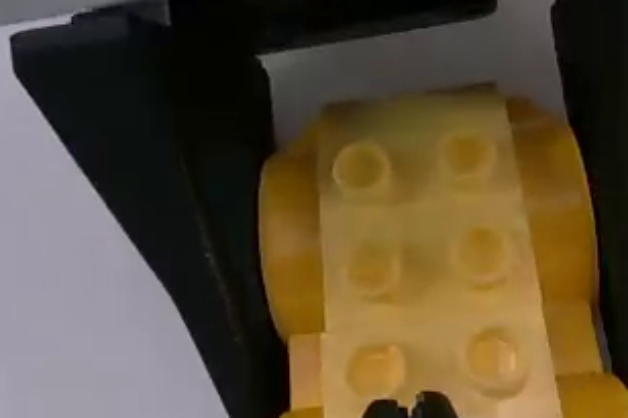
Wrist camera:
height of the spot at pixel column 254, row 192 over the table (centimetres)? 3.8 cm.
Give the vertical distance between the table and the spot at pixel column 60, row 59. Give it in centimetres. 6.9 cm.
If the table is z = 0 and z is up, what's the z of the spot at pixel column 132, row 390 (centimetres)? 0.0 cm.
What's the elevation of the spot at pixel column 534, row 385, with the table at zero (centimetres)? 4.7 cm.
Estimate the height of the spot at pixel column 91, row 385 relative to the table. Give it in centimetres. 0.0 cm.
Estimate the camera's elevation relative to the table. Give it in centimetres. 15.2 cm.
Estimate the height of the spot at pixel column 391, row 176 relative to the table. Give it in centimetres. 4.6 cm.
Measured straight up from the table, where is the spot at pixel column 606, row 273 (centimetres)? 3.1 cm.
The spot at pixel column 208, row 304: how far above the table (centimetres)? 3.9 cm.
